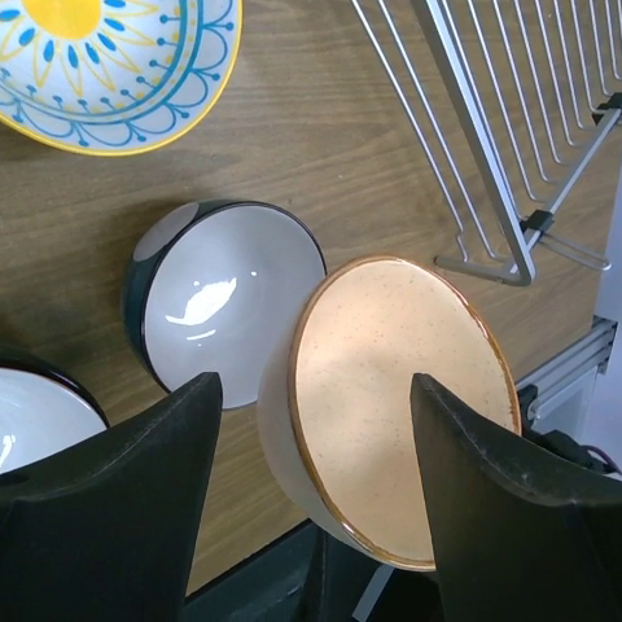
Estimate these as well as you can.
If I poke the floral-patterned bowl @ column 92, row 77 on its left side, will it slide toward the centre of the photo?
yes
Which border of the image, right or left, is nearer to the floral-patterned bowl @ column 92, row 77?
left
